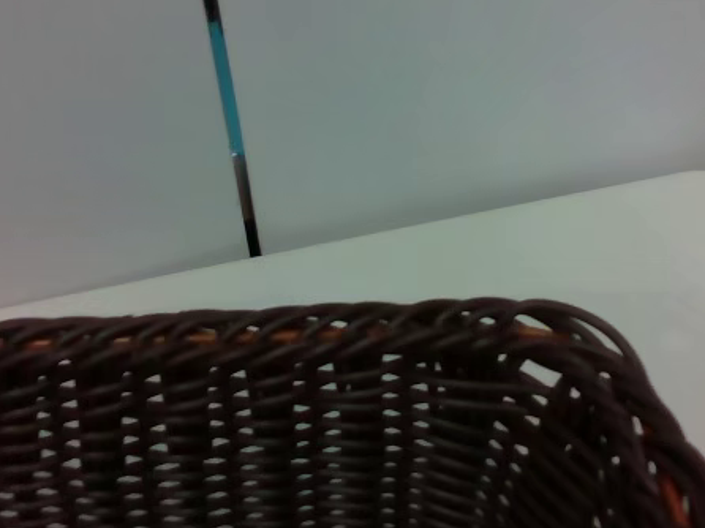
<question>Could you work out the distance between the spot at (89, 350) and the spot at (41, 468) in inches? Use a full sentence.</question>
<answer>The Euclidean distance from the spot at (89, 350) to the spot at (41, 468) measures 2 inches.</answer>
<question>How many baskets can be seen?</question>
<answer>Just one.</answer>
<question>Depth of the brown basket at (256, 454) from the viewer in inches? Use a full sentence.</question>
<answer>The camera sees the brown basket at (256, 454) at a depth of 14 inches.</answer>
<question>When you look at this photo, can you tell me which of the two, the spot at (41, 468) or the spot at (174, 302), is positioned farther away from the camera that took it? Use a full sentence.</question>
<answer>Looking at the spot at (41, 468) and the spot at (174, 302), the one further back is the spot at (174, 302).</answer>
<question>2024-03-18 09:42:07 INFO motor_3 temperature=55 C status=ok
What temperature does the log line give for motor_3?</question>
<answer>The log line gives 55 C for motor_3.</answer>
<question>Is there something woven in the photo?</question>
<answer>Yes, there is a woven basket.</answer>
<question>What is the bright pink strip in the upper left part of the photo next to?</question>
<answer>The bright strip there is blue, not pink, and it runs between pale panels.</answer>
